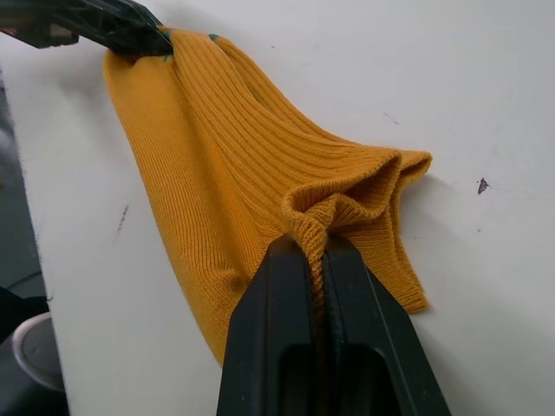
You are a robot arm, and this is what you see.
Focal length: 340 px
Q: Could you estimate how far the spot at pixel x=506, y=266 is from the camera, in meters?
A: Maybe 0.100 m.
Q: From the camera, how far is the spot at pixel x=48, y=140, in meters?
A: 0.207 m.
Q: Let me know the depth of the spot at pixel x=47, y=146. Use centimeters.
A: Roughly 20.3 cm from the viewpoint.
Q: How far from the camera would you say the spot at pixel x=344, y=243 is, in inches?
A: The camera is 3.1 in from the spot at pixel x=344, y=243.
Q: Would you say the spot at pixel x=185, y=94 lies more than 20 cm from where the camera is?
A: No
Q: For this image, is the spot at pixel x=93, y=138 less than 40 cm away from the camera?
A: Yes
